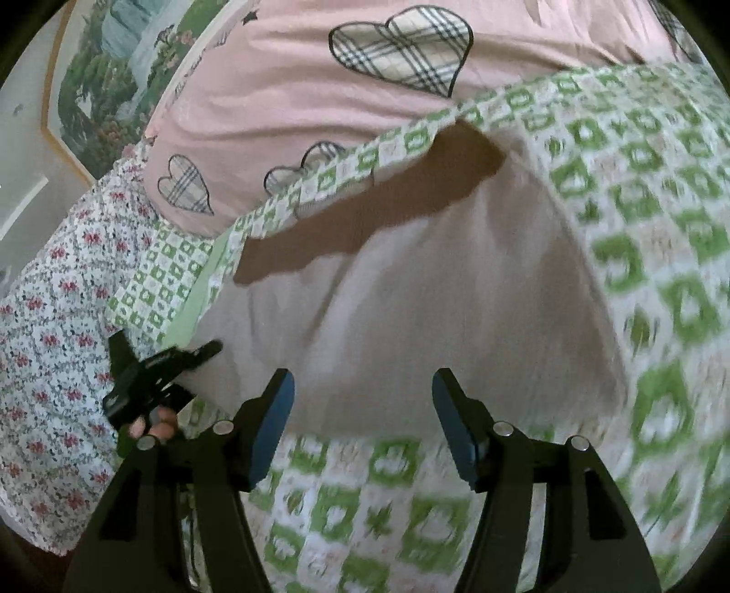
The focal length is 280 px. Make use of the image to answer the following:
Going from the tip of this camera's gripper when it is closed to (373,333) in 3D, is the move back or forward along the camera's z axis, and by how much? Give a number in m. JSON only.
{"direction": "forward", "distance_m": 0.090}

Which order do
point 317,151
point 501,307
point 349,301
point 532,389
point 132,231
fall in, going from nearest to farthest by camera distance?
point 532,389, point 501,307, point 349,301, point 317,151, point 132,231

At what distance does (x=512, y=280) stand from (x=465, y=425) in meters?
0.115

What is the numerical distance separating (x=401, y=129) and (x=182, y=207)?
60.9 cm

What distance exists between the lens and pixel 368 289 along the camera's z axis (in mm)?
241

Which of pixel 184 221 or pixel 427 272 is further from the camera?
pixel 184 221

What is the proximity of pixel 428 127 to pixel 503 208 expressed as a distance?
0.228m

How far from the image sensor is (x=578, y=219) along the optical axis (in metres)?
0.150

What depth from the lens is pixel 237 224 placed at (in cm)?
60.6

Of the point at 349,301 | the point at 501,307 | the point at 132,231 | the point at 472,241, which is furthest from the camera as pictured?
the point at 132,231

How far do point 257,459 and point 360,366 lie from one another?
0.147m

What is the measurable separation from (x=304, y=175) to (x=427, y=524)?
20.51 inches

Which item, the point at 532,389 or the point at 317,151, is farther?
the point at 317,151

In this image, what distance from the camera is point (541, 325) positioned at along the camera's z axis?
0.133 metres

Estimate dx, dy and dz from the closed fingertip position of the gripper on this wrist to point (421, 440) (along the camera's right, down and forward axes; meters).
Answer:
(0.035, 0.048, 0.025)

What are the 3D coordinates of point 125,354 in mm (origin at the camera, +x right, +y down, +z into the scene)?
(-273, 60, 236)

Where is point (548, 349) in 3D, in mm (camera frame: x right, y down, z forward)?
(98, 25, 123)

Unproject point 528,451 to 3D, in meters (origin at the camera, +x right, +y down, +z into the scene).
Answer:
(0.047, 0.042, 0.061)

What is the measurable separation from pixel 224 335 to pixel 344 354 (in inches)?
7.95

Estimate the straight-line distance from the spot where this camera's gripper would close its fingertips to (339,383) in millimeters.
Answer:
94

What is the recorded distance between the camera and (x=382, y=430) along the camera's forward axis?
0.176 metres

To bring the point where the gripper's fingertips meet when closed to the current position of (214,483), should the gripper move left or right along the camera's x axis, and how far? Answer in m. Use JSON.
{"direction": "left", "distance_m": 0.038}

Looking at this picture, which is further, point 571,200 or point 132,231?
point 132,231

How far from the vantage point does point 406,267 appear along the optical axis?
0.230m

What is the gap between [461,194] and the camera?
225mm

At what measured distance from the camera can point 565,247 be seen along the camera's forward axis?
0.459 feet

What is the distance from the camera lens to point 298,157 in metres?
0.459
